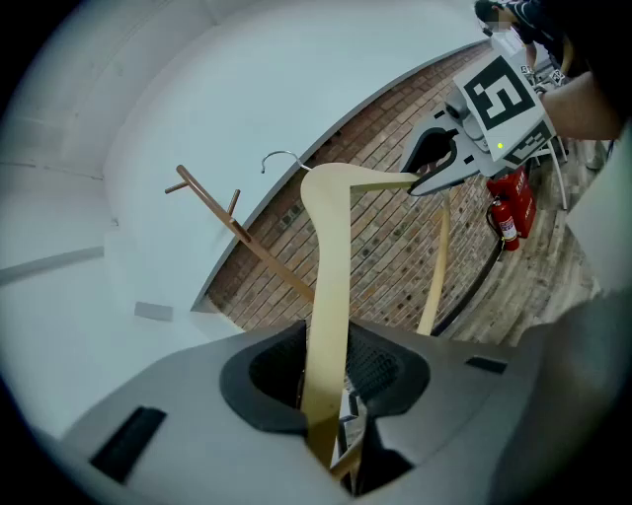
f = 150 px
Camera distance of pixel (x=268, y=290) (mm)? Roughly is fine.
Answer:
788 mm.
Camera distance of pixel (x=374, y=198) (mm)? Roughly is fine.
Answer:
689 mm.
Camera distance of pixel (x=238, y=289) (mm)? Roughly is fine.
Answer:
794 mm.
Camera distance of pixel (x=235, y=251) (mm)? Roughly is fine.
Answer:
753 mm.
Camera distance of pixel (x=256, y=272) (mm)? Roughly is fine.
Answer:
772 mm.
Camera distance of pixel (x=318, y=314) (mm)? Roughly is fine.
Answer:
93 mm.
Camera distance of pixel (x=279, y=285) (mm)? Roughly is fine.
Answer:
781 mm.
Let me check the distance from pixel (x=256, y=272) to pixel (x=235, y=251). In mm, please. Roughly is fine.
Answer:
165 mm.
